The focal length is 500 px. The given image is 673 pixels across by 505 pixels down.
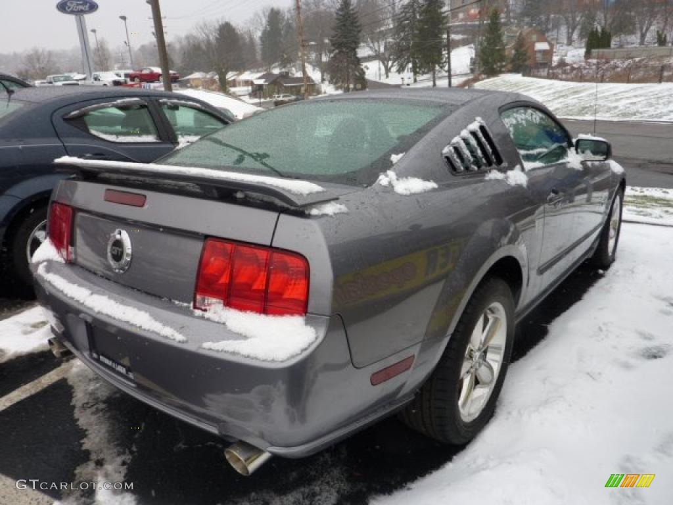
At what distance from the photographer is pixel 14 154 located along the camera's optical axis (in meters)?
3.47

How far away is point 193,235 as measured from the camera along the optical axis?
166 cm

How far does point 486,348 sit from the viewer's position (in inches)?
92.7

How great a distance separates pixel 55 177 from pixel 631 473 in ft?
12.7

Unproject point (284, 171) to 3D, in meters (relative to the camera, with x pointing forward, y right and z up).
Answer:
(2.06, -0.21, 0.33)

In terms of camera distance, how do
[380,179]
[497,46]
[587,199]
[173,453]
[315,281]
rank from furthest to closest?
[497,46] → [587,199] → [173,453] → [380,179] → [315,281]

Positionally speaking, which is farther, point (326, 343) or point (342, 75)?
point (342, 75)

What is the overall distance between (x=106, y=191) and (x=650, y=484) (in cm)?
240

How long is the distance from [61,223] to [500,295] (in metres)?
1.98

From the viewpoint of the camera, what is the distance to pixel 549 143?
3133mm

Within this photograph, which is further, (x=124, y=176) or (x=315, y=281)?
(x=124, y=176)

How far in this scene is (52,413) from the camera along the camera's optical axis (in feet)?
8.11

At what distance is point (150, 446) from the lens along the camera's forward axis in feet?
7.28

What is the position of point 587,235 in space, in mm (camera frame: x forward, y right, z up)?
(3586, 1795, 120)

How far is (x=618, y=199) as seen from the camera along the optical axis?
171 inches

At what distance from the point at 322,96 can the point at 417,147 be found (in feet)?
3.96

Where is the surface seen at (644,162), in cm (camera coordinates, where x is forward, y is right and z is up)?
(1088, 667, 194)

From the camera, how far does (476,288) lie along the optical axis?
212 cm

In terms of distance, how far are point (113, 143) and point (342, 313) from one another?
336 cm

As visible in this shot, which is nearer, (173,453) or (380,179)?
(380,179)

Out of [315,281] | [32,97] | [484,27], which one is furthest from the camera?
[484,27]

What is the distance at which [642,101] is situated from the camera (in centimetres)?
2417

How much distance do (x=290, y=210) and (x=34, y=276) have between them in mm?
1433
